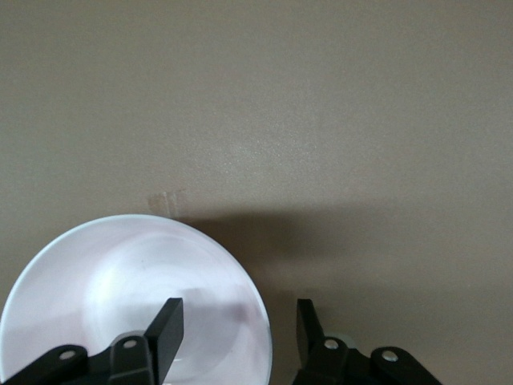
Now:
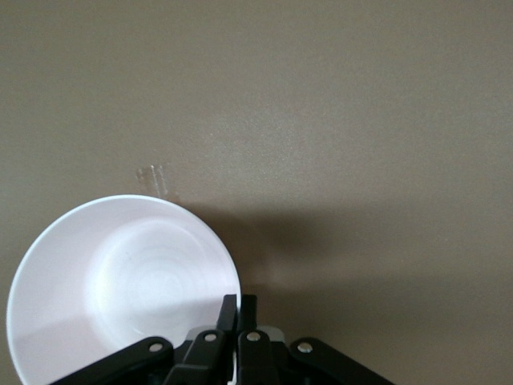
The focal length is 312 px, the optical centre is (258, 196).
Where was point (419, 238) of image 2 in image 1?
[439, 280]
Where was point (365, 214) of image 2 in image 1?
[385, 253]
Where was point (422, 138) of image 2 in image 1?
[446, 177]
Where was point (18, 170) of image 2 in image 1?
[21, 191]
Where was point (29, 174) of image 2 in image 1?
[32, 195]
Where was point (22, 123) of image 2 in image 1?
[28, 141]
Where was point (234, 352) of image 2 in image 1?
on the gripper
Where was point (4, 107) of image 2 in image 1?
[8, 123]
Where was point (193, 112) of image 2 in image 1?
[211, 139]
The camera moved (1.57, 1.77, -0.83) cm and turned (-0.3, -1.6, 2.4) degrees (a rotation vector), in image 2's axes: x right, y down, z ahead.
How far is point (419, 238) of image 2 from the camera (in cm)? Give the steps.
Match in image 1: (439, 280)
Lens distortion: small
Corrected for the turn = (439, 280) rotated by (0.3, 1.6, -2.4) degrees = (454, 272)
Shift in x = 454 − 419 = 35 px
Pixels from centre = 454 − 258 = 196 px
Depth = (focal length × move right − pixels from centre × move ahead) / shift = (312 × 1.57 − 196 × (-0.83)) / 35 = (489.84 − (-162.68)) / 35 = 652.52 / 35 = 18.6 cm
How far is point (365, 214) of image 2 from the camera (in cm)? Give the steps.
Match in image 1: (385, 253)
Lens distortion: small
Corrected for the turn = (385, 253) rotated by (0.3, 1.6, -2.4) degrees = (397, 246)
Shift in x = 397 − 365 = 32 px
Pixels from centre = 397 − 258 = 139 px
Depth = (focal length × move right − pixels from centre × move ahead) / shift = (312 × 1.57 − 139 × (-0.83)) / 32 = (489.84 − (-115.37)) / 32 = 605.21 / 32 = 18.9 cm
